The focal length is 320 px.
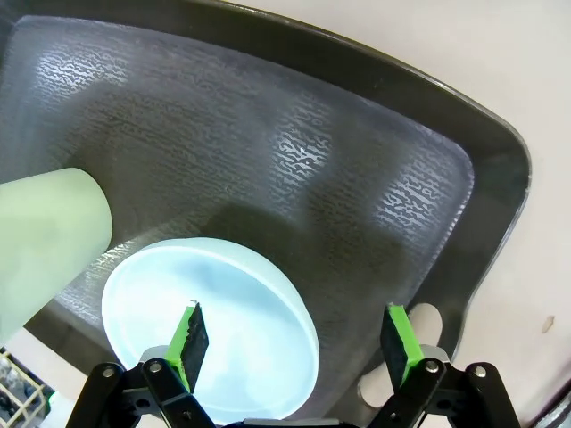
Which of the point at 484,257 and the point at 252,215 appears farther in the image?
the point at 252,215

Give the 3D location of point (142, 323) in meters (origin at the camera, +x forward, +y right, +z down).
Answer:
(0.158, -0.078, 0.056)

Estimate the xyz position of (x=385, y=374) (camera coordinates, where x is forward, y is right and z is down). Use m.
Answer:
(0.198, 0.068, 0.106)

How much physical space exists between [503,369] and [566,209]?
12.7 cm

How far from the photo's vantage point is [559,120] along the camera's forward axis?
130mm

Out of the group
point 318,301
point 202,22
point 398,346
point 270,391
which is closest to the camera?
point 398,346

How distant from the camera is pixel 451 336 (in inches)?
5.85

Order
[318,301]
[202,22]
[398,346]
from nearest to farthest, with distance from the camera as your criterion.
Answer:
1. [398,346]
2. [202,22]
3. [318,301]

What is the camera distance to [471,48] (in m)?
0.13

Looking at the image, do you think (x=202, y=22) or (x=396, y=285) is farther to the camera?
(x=396, y=285)

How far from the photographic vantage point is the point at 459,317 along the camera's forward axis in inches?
5.75

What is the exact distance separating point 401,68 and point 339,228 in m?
0.09

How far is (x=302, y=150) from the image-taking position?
0.16 meters

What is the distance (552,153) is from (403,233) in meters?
0.10

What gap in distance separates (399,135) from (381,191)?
1.16 inches

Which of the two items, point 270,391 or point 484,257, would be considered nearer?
point 484,257

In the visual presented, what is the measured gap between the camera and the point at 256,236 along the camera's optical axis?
17.7 centimetres

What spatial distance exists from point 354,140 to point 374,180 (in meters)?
0.02

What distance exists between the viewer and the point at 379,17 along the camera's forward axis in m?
0.13

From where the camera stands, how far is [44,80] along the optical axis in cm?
16.5

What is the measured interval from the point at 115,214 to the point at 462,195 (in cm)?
20.5

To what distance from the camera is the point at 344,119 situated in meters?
0.15

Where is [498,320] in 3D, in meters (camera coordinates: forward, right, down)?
(0.175, 0.140, 0.066)
